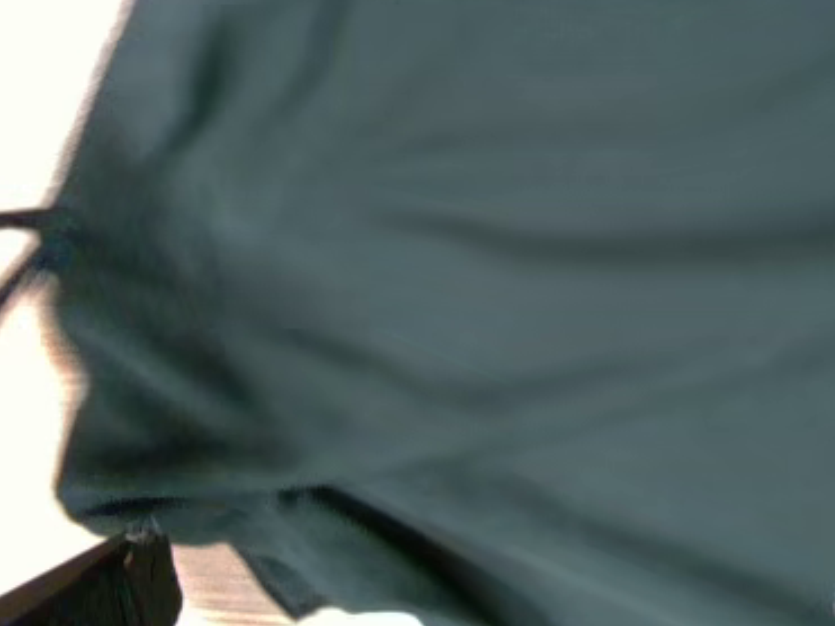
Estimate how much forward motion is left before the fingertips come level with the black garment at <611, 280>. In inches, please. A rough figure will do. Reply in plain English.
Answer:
The axial distance from the jaws to the black garment at <611, 280> is 7 inches.
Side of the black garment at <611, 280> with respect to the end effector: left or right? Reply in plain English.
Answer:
With the gripper as reference, the black garment at <611, 280> sits to the right.
